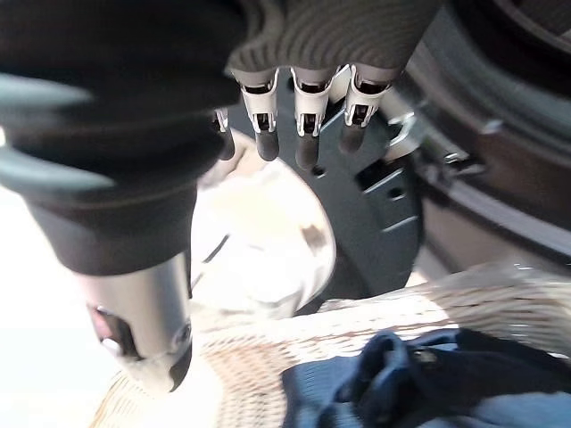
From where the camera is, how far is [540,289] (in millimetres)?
149

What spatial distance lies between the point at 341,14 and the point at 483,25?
0.170 metres

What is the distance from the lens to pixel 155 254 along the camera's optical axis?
69mm

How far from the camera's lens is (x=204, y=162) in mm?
64

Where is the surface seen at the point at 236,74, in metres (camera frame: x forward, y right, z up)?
(0.107, -0.013, 0.058)

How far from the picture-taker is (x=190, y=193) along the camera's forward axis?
0.069m

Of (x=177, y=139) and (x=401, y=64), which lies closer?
(x=177, y=139)

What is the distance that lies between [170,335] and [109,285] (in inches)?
1.01

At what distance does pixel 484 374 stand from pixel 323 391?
9.1cm

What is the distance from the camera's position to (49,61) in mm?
42

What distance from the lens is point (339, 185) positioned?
0.254 meters

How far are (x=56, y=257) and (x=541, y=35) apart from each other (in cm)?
24.3

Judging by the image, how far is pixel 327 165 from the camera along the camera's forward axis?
0.250 m

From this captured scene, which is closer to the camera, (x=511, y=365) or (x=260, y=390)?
(x=511, y=365)

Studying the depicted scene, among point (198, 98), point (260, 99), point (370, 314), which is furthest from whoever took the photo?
point (370, 314)

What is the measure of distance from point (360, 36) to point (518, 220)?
22.5 cm

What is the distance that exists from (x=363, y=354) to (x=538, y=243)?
0.167 m

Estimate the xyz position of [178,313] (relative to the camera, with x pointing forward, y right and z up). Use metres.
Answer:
(0.083, -0.028, -0.025)

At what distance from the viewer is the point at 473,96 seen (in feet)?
0.627

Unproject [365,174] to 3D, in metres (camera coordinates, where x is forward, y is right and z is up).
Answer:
(0.248, 0.082, 0.047)

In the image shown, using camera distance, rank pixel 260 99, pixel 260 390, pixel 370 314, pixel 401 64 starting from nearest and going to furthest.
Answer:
pixel 401 64
pixel 260 99
pixel 370 314
pixel 260 390

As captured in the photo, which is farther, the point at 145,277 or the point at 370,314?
the point at 370,314

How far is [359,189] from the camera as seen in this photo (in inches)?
9.94
